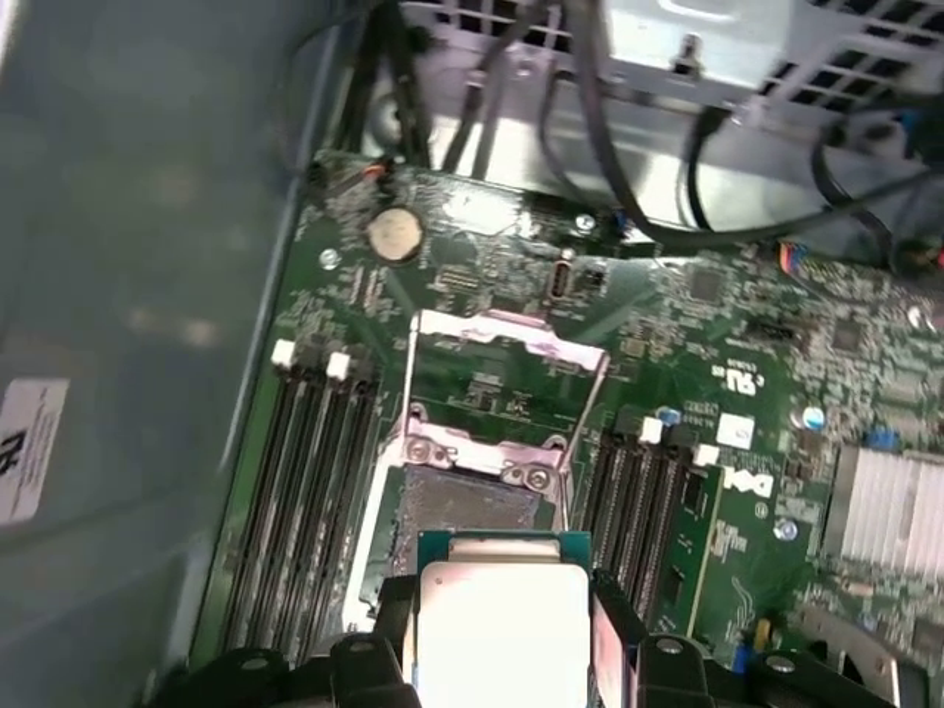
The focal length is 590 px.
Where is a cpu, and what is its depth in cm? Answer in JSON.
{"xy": [500, 611], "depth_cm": 14.3}
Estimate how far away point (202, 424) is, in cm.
19.5
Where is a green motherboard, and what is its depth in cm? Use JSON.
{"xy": [708, 295], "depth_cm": 22.8}
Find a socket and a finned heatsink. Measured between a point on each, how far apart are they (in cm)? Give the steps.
Socket: pixel (465, 509), depth ≈ 22.1 cm
Finned heatsink: pixel (885, 509), depth ≈ 21.3 cm
Difference in the image plane ≈ 15.4 cm
Depth difference = 22.1 - 21.3 = 0.8 cm
Total distance = sqrt(difference in the image plane^2 + depth difference^2) = sqrt(15.4^2 + 0.8^2) = 15.4 cm
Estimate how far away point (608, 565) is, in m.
0.22
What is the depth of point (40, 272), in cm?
11.0
